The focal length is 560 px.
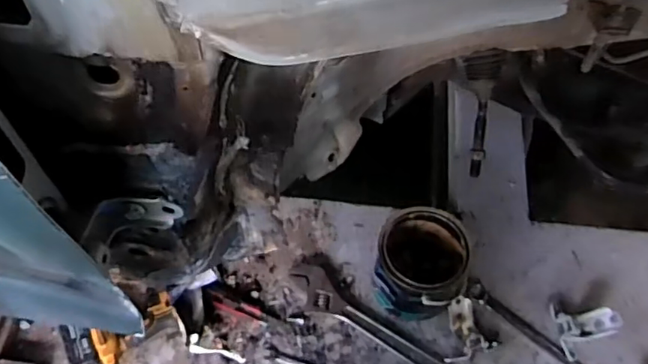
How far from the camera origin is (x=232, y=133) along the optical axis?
1.677ft

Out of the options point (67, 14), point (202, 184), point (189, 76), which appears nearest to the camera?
point (67, 14)

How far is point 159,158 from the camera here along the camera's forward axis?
1.401ft

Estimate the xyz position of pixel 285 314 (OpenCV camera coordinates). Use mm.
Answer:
(-76, 254, 1052)

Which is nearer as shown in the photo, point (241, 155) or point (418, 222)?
point (241, 155)

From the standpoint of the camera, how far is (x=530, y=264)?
1113 mm

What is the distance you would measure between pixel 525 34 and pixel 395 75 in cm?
16.5

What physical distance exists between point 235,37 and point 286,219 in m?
0.883

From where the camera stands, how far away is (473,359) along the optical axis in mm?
1011

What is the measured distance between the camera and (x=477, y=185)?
1.159 metres

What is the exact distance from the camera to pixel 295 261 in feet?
3.642

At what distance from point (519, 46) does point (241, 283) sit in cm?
65.8

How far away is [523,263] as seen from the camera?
1.115 m

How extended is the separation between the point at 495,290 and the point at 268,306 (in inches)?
17.47

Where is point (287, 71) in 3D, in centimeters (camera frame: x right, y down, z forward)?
(-3.1, -9.0, 46.1)

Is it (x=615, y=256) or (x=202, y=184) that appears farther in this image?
(x=615, y=256)

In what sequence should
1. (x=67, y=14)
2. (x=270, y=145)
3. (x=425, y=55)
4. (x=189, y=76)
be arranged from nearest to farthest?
(x=67, y=14), (x=189, y=76), (x=270, y=145), (x=425, y=55)

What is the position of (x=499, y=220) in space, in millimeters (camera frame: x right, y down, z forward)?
(354, 79, 1151)

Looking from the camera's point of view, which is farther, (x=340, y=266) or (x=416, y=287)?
(x=340, y=266)

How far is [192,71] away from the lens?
1.110 ft

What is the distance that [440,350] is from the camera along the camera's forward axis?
40.74 inches

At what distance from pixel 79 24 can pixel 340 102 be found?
47.6 centimetres

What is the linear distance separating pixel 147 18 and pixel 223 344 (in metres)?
0.822
